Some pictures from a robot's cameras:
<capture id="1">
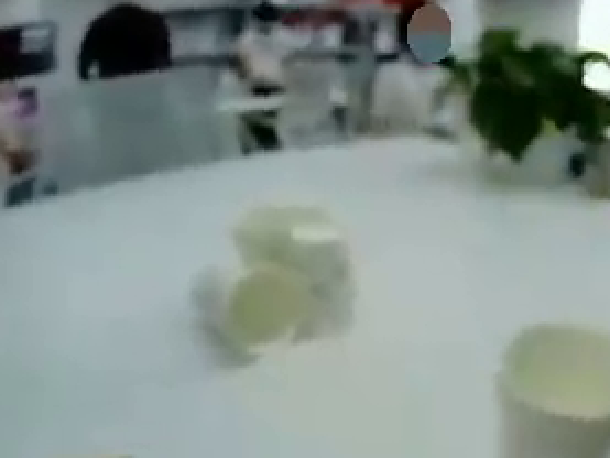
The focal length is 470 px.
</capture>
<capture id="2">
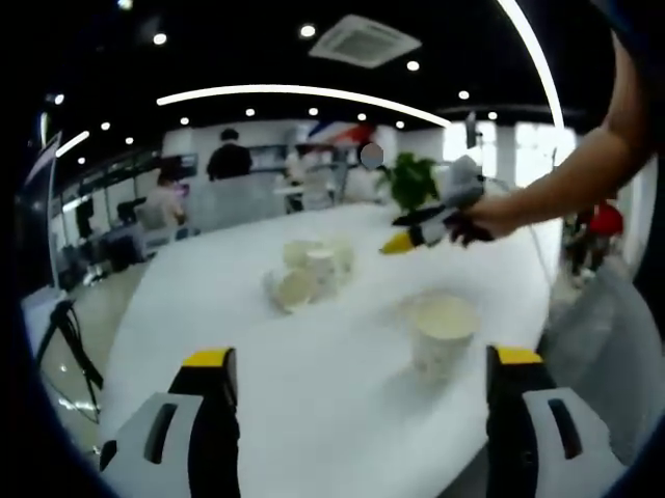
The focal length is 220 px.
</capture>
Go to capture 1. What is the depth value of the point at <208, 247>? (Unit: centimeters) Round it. 62
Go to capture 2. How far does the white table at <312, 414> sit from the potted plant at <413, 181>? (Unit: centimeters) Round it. 78
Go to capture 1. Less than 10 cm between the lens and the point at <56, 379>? Nope.
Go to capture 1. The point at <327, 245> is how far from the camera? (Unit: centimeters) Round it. 37
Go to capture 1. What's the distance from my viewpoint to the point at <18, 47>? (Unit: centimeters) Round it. 235
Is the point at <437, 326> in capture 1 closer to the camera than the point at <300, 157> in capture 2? Yep.
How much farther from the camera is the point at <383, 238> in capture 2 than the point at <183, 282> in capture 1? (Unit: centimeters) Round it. 22
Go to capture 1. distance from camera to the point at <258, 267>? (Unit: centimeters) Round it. 37
